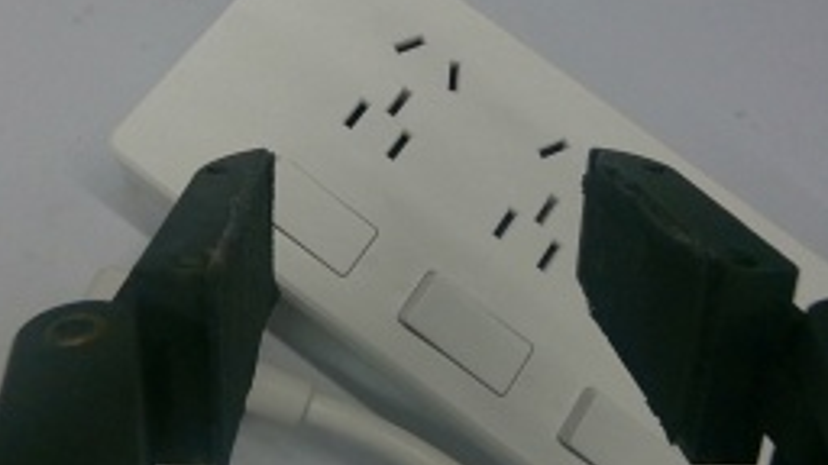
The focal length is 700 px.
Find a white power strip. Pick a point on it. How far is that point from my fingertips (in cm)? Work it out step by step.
Where the fingertips would meet: at (419, 214), depth ≈ 11.2 cm
White power strip: at (428, 134), depth ≈ 16.9 cm
Forward = object depth - fingertip depth = 16.9 - 11.2 = 5.7 cm
Right of the fingertips ≈ 0.7 cm
Down from the fingertips ≈ -1.5 cm
Total distance = √(forward² + right² + down²) = √(5.7² + 0.7² + (-1.5)²) = 5.9 cm
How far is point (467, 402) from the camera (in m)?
0.153
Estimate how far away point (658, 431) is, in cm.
15.5
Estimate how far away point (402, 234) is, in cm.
16.2
